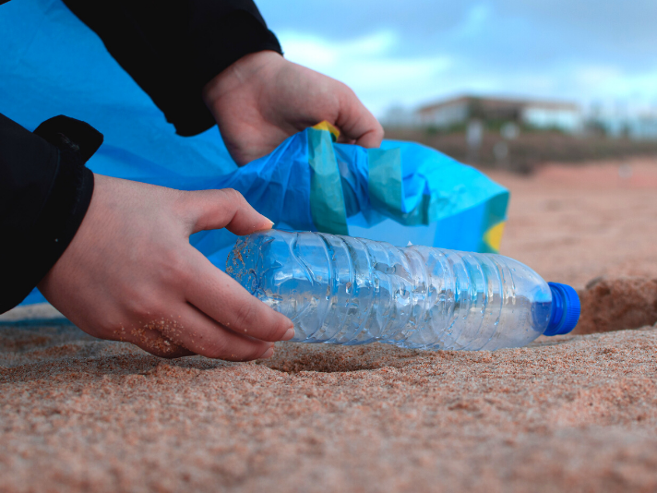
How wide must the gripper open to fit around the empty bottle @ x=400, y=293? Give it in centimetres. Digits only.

5.5

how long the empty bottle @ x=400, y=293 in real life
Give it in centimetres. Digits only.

20.5

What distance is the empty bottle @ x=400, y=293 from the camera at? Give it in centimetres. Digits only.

39.6

